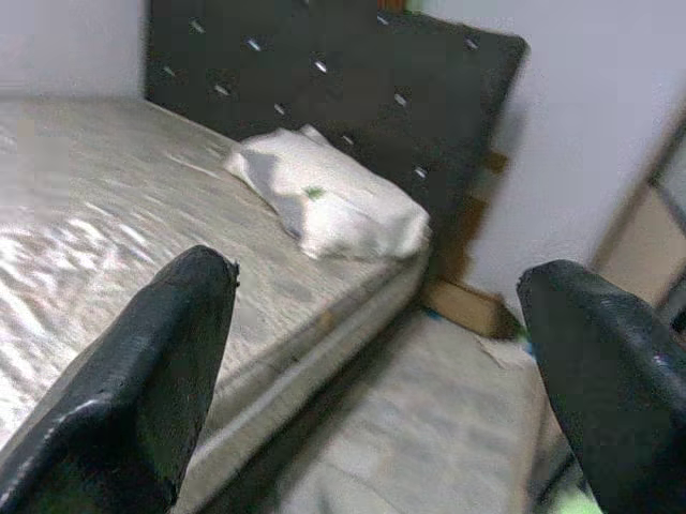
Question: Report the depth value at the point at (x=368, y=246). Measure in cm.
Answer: 102.0

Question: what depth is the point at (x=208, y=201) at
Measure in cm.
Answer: 107.9

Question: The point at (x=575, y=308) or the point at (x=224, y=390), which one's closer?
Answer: point at (x=575, y=308)

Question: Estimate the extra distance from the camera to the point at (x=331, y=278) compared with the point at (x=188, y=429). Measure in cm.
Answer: 84.0

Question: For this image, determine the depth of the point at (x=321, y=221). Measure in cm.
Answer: 98.7

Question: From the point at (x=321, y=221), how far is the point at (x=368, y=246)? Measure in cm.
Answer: 12.7

